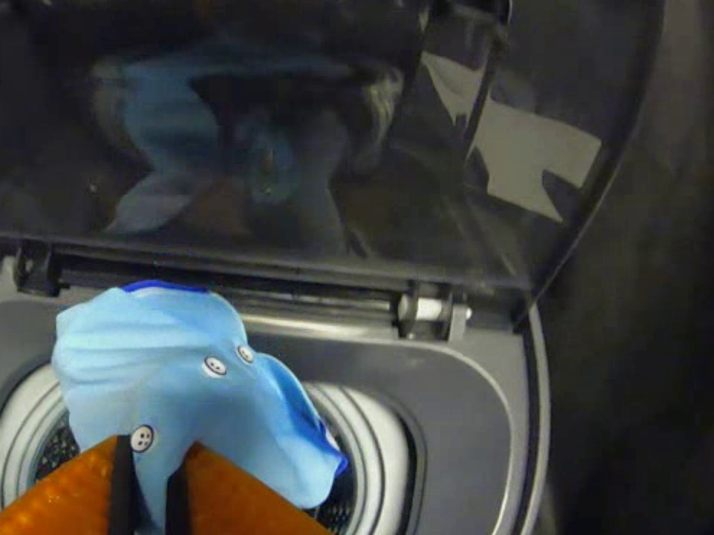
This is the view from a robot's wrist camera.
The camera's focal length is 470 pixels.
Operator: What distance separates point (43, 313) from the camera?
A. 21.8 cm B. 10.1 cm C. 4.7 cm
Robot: A. 21.8 cm
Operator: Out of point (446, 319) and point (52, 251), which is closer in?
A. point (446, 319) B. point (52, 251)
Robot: B. point (52, 251)
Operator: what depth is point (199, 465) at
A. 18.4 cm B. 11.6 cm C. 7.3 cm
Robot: B. 11.6 cm
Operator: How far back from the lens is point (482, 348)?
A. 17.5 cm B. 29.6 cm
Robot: B. 29.6 cm
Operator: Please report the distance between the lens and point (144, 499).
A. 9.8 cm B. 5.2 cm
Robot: A. 9.8 cm
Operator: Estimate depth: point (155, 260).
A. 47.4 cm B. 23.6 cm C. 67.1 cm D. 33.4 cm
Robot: B. 23.6 cm
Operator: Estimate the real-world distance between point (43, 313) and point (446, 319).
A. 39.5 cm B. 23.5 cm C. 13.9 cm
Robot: B. 23.5 cm
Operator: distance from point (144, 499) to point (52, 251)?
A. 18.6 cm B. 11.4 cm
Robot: A. 18.6 cm
